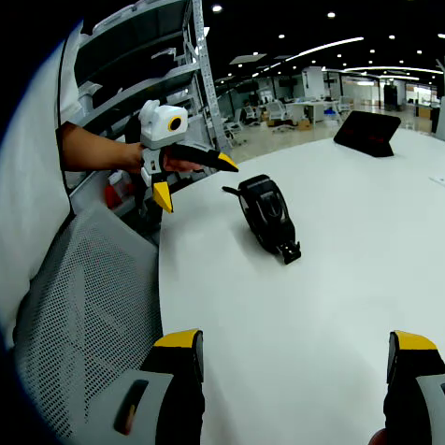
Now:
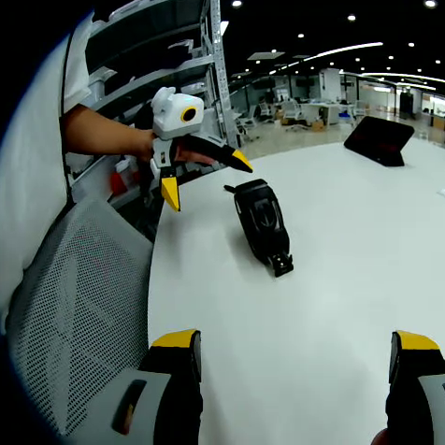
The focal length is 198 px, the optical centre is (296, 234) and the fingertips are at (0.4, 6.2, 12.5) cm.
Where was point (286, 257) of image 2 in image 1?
[294, 245]
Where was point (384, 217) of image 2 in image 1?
[380, 203]
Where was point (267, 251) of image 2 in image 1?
[275, 242]
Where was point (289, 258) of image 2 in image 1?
[296, 245]
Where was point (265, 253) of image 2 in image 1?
[272, 243]
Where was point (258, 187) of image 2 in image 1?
[262, 181]
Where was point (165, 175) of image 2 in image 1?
[157, 180]
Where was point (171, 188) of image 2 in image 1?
[163, 191]
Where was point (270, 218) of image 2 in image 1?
[276, 209]
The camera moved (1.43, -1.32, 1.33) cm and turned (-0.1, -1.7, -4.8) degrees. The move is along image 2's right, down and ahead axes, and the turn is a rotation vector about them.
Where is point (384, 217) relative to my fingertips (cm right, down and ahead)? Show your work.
Same point in image 1: (380, 203)
Lens distortion: small
With the camera's turn undone = (380, 203) rotated by (0.1, 1.7, 4.8) degrees = (389, 210)
Shift in y = 210 − 217 = -7 px, too small to triangulate
Estimated depth ≈ 30.3 cm
Right of the camera ≈ 14.6 cm
Down from the camera ≈ -2.9 cm
Offset = (right, down, depth) − fingertips = (14.6, -2.9, 30.3) − (0.4, 6.2, 12.5) = (14.2, -9.1, 17.8) cm
Would the fingertips close on that exact spot? no
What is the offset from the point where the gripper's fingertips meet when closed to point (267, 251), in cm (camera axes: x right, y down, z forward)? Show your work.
Same point in image 1: (275, 242)
Lens distortion: small
With the camera's turn undone = (275, 242) rotated by (0.1, 1.7, 4.8) degrees = (280, 240)
Shift in x = 280 − 267 = 13 px
Pixels from centre = 280 − 296 = -16 px
Depth = (focal length × move right − pixels from centre × move ahead) / shift = (198 × 1.43 − (-16) × 1.33) / 13 = (283.14 − (-21.28)) / 13 = 304.42 / 13 = 23.4 cm
Right of the camera = (x − centre x) × depth / focal length = (267 − 296) × 23.4 / 198 = -3.4 cm
Down from the camera = (y − centre y) × depth / focal length = (251 − 234) × 23.4 / 198 = 2.0 cm
Offset = (right, down, depth) − fingertips = (-3.4, 2.0, 23.4) − (0.4, 6.2, 12.5) = (-3.8, -4.2, 10.9) cm
Would the fingertips close on that exact spot? no
